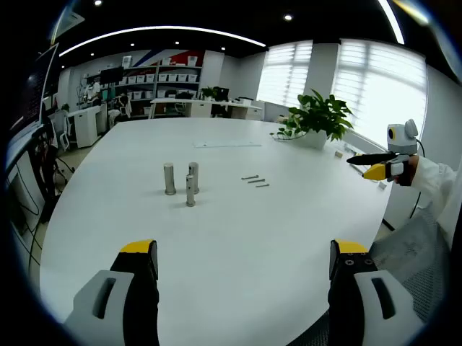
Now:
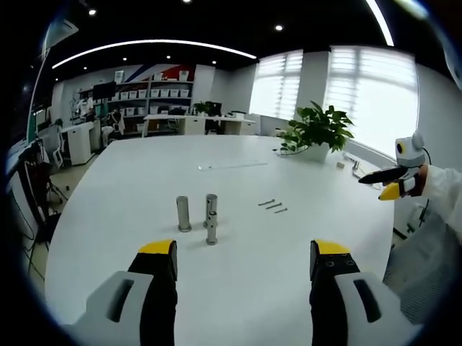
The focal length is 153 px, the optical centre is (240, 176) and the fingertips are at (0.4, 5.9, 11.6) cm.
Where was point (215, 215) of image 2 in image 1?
[194, 179]
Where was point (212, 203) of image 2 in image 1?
[194, 170]
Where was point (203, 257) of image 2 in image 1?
[180, 216]
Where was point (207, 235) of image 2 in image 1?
[186, 197]
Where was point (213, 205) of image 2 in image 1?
[194, 171]
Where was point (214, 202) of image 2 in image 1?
[196, 168]
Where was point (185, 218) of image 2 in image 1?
[171, 183]
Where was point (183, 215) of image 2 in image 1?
[169, 181]
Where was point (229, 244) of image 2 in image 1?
[206, 207]
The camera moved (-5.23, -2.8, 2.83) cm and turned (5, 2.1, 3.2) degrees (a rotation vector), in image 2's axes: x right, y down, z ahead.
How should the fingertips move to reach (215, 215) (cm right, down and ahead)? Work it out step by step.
Match in image 1: (194, 179)
Lens distortion: small
With the camera's turn undone = (194, 179) rotated by (-5, -2.1, -3.2) degrees = (188, 195)
Parallax in x = 188 - 215 = -27 px
Pixels from centre = 188 - 240 = -52 px
Depth = (focal length * move right - pixels from centre * move ahead) / parallax = (153 * (-5.23) - (-52) * 2.83) / (-27) = (-800.19 - (-147.16)) / (-27) = -653.03 / (-27) = 24.2 cm
Right of the camera ~ -4.1 cm
Down from the camera ~ 6.5 cm
Offset = (right, down, depth) - fingertips = (-4.1, 6.5, 24.2) - (0.4, 5.9, 11.6) = (-4.5, 0.6, 12.6) cm
Is that point where the fingertips would close? no
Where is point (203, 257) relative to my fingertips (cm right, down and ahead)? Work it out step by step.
Match in image 1: (180, 216)
Lens distortion: large, but it mostly cancels out here
With the camera's turn undone = (180, 216) rotated by (-5, -2.1, -3.2) degrees = (174, 235)
Parallax in x = 174 - 203 = -29 px
Pixels from centre = 174 - 240 = -66 px
Depth = (focal length * move right - pixels from centre * move ahead) / parallax = (153 * (-5.23) - (-66) * 2.83) / (-29) = (-800.19 - (-186.78)) / (-29) = -613.41 / (-29) = 21.2 cm
Right of the camera ~ -5.8 cm
Down from the camera ~ 12.9 cm
Offset = (right, down, depth) - fingertips = (-5.8, 12.9, 21.2) - (0.4, 5.9, 11.6) = (-6.2, 7.0, 9.6) cm
Is that point where the fingertips would close? no
